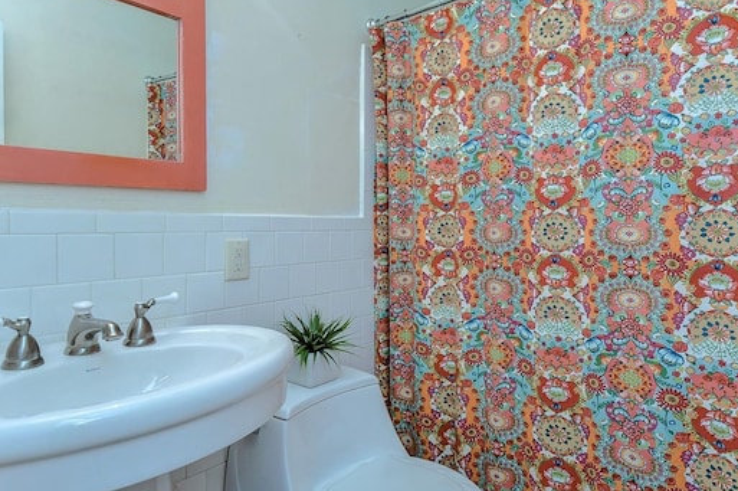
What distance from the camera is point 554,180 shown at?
125 cm

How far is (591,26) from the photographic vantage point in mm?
1167

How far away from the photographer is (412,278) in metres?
1.65

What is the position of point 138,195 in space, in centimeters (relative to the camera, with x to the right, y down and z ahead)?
(-55, -12, 115)

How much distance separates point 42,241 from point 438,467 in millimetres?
1125

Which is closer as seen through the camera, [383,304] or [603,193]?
[603,193]

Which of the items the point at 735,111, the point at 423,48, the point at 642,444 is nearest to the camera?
the point at 735,111

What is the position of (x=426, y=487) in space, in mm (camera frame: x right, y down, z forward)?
(151, 623, 1247)

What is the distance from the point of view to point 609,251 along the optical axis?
118cm

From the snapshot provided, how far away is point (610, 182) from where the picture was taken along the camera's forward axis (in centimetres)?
116

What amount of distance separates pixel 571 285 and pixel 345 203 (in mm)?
787

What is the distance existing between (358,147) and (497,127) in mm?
527

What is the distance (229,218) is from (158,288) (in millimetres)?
256

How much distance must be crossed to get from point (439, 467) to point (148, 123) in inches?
47.0

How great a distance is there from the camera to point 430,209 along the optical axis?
156 centimetres

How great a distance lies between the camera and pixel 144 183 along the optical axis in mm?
1145

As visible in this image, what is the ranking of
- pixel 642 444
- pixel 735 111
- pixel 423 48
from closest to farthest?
pixel 735 111
pixel 642 444
pixel 423 48

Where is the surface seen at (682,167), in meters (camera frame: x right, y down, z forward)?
(0.73, -0.18, 1.06)

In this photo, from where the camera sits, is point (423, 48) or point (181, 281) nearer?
point (181, 281)

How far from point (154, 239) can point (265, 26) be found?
2.34 ft

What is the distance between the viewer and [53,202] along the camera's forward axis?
1031mm

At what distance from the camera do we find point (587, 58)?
1.18 metres

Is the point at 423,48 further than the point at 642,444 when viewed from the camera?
Yes
